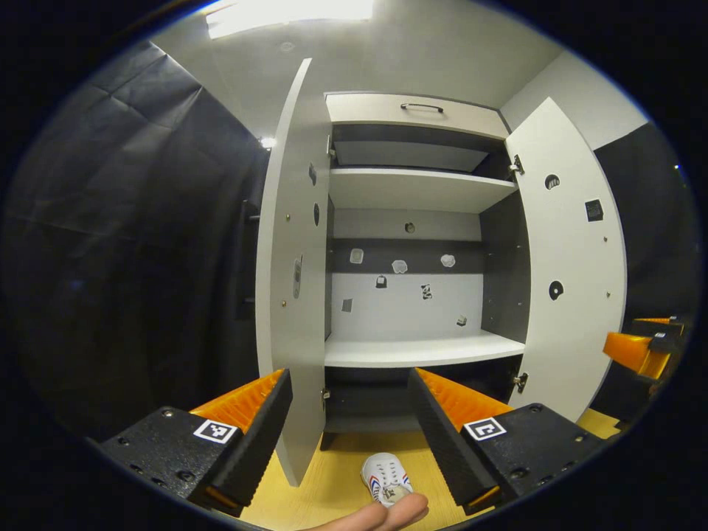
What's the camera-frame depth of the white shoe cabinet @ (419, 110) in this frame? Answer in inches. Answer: Around 18.7 inches.
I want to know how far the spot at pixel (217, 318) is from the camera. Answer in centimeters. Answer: Roughly 75.3 centimeters.
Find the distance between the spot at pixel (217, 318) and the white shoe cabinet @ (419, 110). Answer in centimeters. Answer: Close to 100.7 centimeters.
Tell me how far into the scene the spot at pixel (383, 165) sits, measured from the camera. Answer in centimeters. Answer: About 74.5 centimeters.
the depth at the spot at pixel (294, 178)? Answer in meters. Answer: I'd say 0.245 meters.
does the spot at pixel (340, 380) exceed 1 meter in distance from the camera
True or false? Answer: False.
